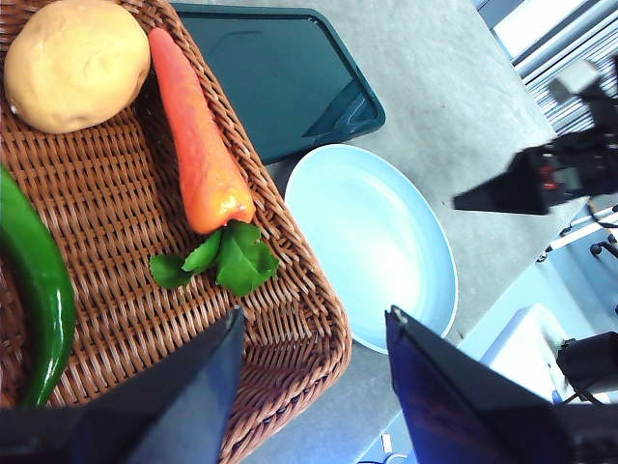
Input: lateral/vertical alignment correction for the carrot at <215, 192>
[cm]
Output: 5.8 centimeters to the left and 0.4 centimeters up.
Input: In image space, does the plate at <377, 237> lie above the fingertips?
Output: Yes.
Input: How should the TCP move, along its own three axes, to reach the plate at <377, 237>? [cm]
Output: 5.9 centimeters to the right, 8.0 centimeters down and 27.9 centimeters forward.
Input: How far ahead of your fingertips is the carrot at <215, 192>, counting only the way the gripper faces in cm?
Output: About 13.2 centimeters.
